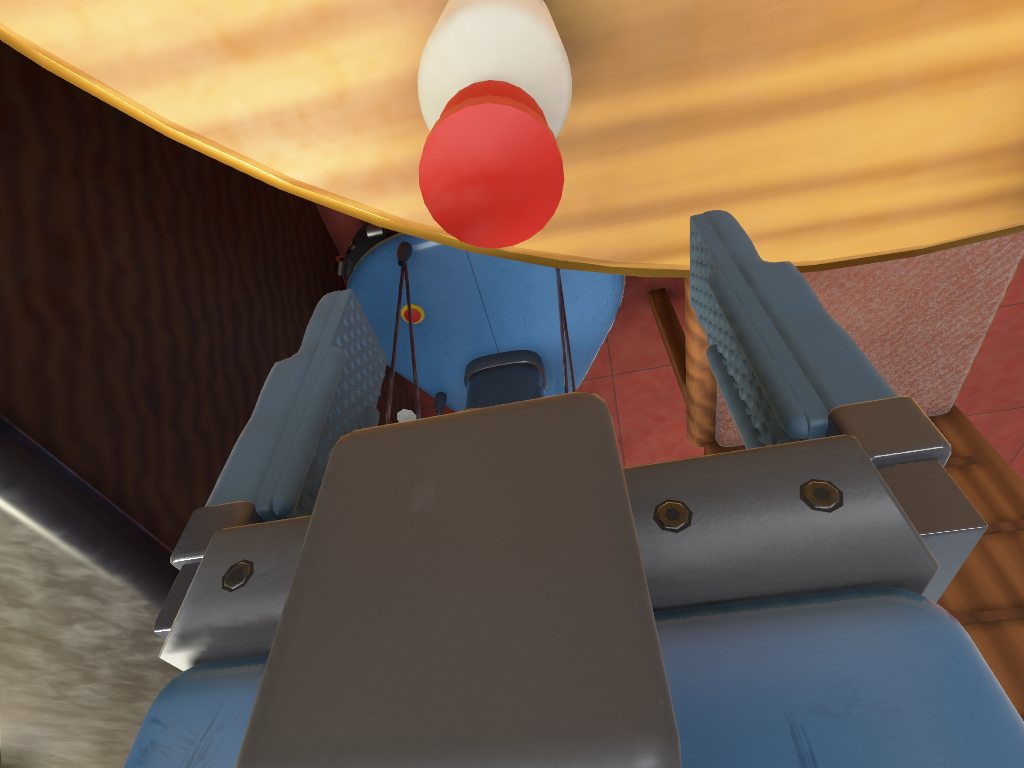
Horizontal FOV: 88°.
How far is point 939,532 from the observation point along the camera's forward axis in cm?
6.9

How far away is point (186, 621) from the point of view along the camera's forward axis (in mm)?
72

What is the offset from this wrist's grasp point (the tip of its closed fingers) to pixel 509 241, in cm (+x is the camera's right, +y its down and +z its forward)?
(-0.4, -2.0, 1.8)

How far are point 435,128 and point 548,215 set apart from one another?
4.2cm

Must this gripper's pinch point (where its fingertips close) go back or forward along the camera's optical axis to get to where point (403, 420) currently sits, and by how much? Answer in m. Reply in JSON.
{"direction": "back", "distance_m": 0.094}

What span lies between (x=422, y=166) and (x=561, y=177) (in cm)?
4.2

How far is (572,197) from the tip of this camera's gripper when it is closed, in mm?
245

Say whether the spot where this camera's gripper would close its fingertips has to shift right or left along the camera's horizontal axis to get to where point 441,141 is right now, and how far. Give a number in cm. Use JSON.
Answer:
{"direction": "left", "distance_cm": 2.4}

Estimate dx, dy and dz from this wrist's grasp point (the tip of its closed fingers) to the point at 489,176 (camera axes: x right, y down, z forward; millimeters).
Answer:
(-10, -35, 0)

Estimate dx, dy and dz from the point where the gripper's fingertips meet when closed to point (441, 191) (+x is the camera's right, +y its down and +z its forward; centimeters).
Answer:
(-2.5, -3.2, 0.5)

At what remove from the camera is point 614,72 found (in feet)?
1.056

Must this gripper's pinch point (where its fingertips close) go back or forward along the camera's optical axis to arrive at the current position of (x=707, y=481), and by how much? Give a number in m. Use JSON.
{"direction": "back", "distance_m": 0.086}

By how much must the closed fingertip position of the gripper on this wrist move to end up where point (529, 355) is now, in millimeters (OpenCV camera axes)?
(34, -35, 982)

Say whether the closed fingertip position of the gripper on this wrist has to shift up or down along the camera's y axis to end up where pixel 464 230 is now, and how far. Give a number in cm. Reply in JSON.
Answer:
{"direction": "up", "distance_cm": 2.3}

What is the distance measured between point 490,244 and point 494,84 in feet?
0.163

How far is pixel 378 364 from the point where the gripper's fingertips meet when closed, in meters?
0.048

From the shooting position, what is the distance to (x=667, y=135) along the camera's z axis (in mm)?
347

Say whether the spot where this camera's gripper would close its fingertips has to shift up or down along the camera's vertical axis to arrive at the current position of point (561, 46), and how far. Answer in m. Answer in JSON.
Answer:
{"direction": "up", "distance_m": 0.114}

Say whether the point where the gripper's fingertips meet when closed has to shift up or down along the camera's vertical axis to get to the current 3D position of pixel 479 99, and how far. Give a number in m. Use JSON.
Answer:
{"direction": "up", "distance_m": 0.054}

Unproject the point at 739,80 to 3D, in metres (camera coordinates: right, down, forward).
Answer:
(0.139, -0.185, 0.326)
